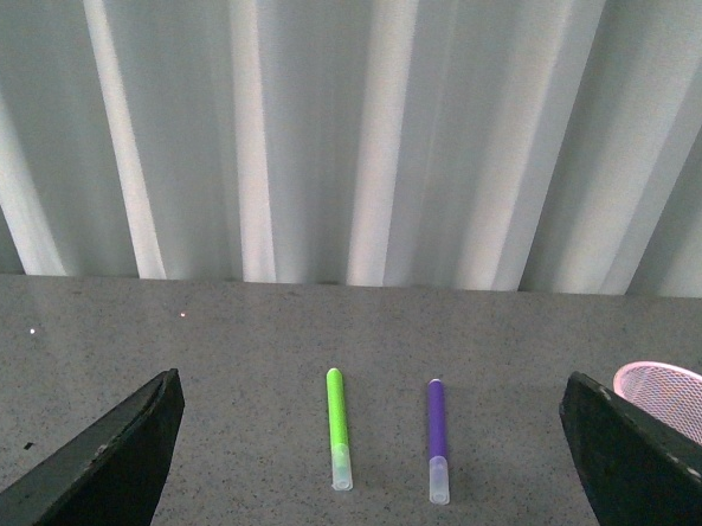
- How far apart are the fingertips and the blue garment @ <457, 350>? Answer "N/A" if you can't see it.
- N/A
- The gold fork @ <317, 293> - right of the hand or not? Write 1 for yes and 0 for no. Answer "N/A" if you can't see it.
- N/A
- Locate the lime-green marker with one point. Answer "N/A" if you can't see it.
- <337, 427>
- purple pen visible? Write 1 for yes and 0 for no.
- 1
